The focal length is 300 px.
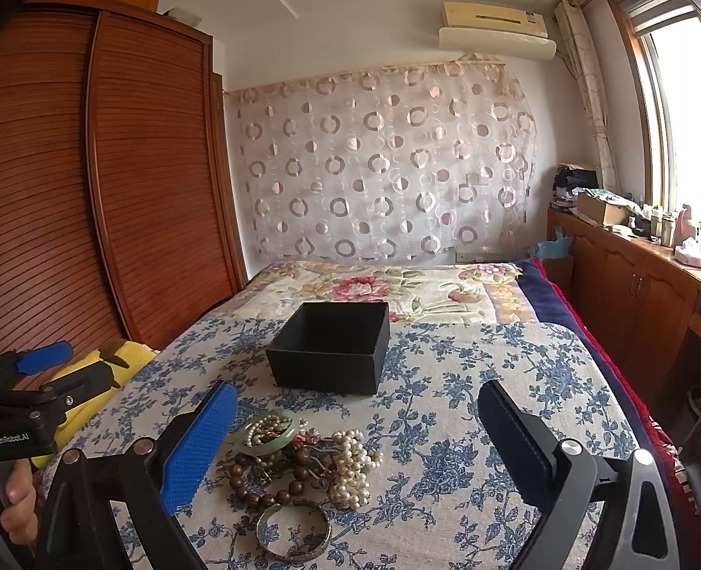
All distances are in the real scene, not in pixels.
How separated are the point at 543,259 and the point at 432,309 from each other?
1.023 m

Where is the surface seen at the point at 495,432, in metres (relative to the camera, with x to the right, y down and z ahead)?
(0.050, 0.050, 0.084)

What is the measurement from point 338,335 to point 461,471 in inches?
10.36

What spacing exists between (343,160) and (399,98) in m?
0.631

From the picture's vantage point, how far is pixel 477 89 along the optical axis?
1.653m

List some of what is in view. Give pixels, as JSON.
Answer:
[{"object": "open black box", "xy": [333, 350]}, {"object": "pale green bangle", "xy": [268, 438]}, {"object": "brown bead bracelet", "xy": [267, 493]}, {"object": "silver bangle", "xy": [294, 531]}, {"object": "white pearl string", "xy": [352, 466]}]

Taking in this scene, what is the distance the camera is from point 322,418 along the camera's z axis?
0.293m

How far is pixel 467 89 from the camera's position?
1.671m

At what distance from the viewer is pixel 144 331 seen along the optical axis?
34.95 inches

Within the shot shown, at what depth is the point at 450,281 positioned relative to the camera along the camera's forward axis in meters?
1.315

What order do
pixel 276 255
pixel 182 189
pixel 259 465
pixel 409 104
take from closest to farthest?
pixel 259 465 → pixel 182 189 → pixel 409 104 → pixel 276 255

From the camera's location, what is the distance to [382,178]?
205.9 cm

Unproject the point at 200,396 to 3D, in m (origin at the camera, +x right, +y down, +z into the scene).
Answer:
(-0.198, 0.143, 0.337)

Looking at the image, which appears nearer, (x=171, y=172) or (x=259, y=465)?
(x=259, y=465)

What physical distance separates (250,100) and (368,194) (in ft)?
4.181

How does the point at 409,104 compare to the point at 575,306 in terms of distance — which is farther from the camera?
the point at 409,104

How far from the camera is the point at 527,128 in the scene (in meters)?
1.665

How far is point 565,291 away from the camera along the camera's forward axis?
1554 millimetres
